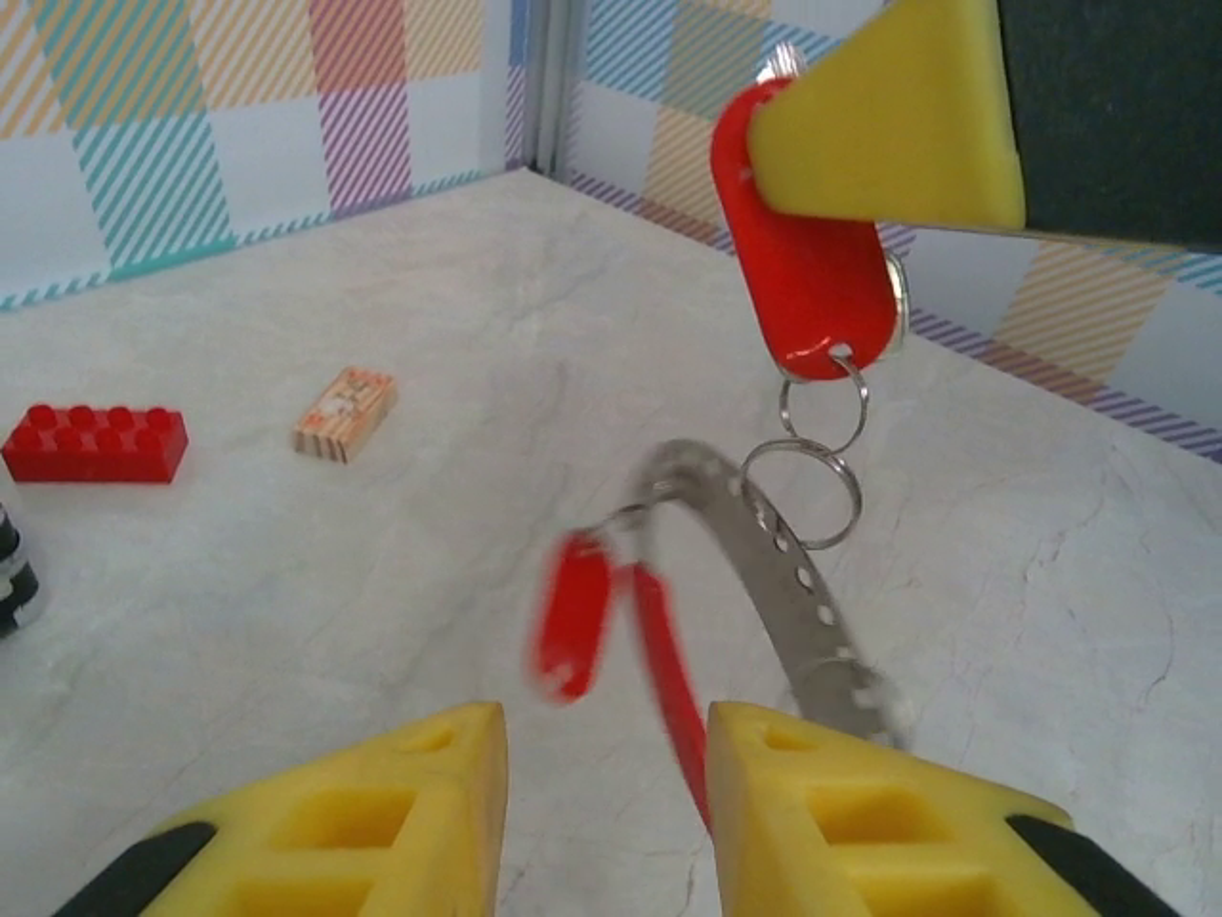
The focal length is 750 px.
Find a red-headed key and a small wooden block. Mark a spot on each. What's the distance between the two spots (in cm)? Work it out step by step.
Red-headed key: at (587, 606), depth ~ 19.5 cm
Small wooden block: at (333, 430), depth ~ 36.3 cm
Offset in the image plane ~ 13.7 cm
Depth offset = 36.3 - 19.5 = 16.8 cm
Distance = sqrt(offset in the image plane**2 + depth offset**2) = sqrt(13.7**2 + 16.8**2) = 21.7 cm
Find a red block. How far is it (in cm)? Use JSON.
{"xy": [79, 444], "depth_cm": 32.6}
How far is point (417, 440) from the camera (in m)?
0.389
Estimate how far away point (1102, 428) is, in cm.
49.7
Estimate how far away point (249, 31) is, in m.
0.502
